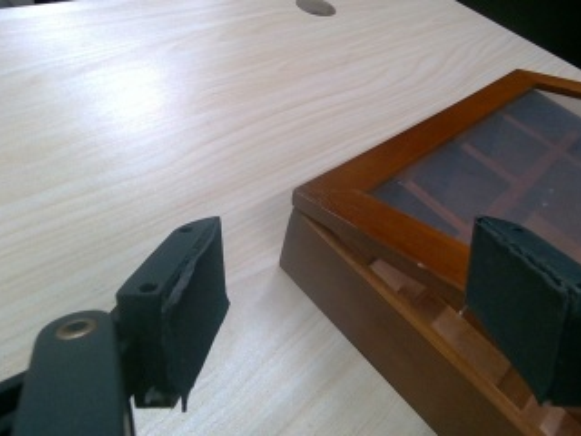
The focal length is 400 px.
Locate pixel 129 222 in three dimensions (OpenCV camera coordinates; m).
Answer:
(-0.094, 0.003, 0.235)

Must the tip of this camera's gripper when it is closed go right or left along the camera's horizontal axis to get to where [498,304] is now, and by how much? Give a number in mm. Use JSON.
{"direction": "right", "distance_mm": 32}

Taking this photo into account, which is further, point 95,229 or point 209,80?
point 209,80

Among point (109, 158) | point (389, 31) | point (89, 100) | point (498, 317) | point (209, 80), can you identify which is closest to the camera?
point (498, 317)

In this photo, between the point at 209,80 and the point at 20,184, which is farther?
the point at 209,80

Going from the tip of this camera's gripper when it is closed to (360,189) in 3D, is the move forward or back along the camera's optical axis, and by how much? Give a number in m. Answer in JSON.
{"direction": "forward", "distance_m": 0.091}

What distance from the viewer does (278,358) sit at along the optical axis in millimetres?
198

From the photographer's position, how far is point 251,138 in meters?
0.301

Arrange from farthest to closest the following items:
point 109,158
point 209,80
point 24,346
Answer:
point 209,80 → point 109,158 → point 24,346

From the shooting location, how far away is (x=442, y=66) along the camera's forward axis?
0.434 meters

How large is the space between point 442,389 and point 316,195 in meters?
0.106

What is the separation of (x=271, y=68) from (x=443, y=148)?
0.194 metres

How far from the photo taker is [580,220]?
0.216m

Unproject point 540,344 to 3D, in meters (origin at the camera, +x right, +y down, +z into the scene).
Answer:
(0.048, 0.024, 0.073)

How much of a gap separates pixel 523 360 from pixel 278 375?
135mm

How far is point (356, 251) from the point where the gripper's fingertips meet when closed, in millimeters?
76

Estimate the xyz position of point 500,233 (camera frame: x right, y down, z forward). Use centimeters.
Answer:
(4.8, 0.4, 8.8)

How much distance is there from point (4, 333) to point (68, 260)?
4.3cm

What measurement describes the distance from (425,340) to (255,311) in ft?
0.294

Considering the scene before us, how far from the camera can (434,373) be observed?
16.9 centimetres

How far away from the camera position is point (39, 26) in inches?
13.74

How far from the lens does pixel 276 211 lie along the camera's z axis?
10.19 inches

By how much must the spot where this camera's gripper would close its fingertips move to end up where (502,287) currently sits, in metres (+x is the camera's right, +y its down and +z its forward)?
(0.032, 0.008, -0.028)

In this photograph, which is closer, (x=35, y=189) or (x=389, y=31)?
(x=35, y=189)

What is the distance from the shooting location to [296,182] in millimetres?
279

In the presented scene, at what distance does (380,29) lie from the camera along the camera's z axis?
466 mm

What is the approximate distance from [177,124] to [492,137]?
22.7 centimetres
